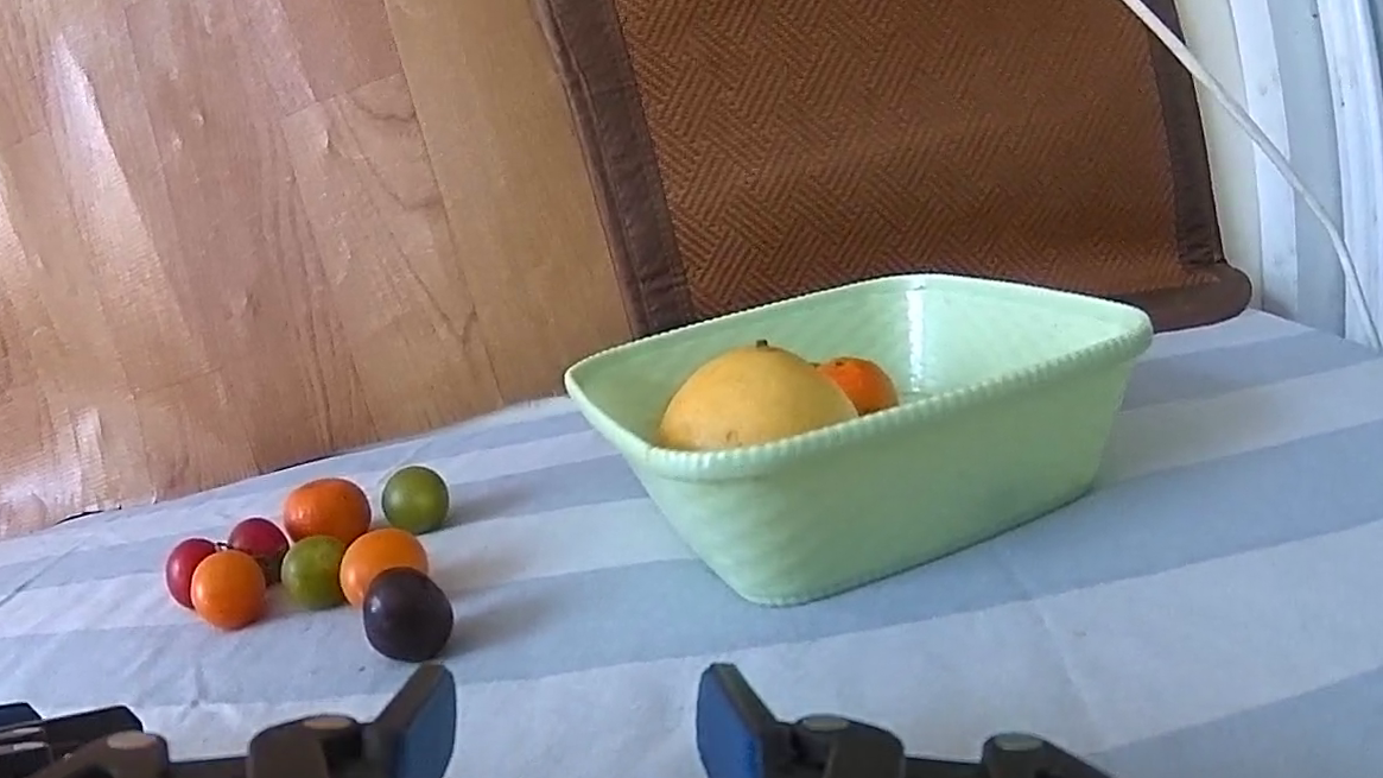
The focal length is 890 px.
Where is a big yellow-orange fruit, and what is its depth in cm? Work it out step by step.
Position in the image: (747, 396)
Opposite edges: (660, 421), (823, 375)
Size in pixels = sqrt((823 - 660)^2 + (421 - 375)^2) = 169 px
Actual size: about 5.0 cm
Depth = focal length * actual size / size in pixels = 890 * 5.0 / 169 = 26.3 cm
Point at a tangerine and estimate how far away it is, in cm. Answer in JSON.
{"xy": [226, 583], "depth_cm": 31.8}
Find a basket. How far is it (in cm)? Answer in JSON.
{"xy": [1010, 379], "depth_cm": 21.0}
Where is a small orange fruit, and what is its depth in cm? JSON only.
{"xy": [325, 508], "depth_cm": 36.9}
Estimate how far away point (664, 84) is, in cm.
45.7
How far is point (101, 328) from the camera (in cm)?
56.8
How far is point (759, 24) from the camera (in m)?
0.435
